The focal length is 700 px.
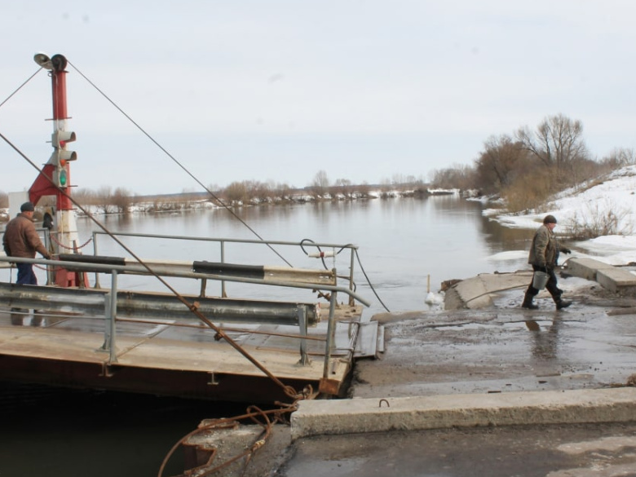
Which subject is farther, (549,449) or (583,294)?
(583,294)

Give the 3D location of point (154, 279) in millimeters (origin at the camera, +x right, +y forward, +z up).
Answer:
(-4666, 20081, -1167)

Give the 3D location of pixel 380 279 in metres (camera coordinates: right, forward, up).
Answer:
(1.92, 21.53, -1.26)

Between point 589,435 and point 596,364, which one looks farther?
point 596,364

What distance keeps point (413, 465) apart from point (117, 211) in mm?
70267

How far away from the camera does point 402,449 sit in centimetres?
505

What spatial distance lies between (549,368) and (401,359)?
1731 millimetres

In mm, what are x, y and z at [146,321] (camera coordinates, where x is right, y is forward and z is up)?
(-1813, 7429, -880)

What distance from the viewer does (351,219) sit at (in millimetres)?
60477

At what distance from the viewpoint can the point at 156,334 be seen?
28.5ft

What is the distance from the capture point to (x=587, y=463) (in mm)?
4573

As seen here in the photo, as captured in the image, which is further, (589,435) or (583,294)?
(583,294)

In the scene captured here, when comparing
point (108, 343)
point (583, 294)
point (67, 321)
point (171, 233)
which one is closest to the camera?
point (108, 343)

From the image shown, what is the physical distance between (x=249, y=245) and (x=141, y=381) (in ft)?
84.3

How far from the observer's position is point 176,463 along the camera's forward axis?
703 cm

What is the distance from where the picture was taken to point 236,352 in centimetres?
779

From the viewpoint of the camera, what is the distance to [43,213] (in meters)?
12.9

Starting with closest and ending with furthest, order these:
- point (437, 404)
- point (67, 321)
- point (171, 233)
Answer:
1. point (437, 404)
2. point (67, 321)
3. point (171, 233)

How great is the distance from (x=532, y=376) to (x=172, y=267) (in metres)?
6.19

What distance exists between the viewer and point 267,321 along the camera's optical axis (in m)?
7.28

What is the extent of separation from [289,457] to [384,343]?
4459 mm

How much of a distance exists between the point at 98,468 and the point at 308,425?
2890mm

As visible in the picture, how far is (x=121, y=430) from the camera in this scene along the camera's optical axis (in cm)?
822
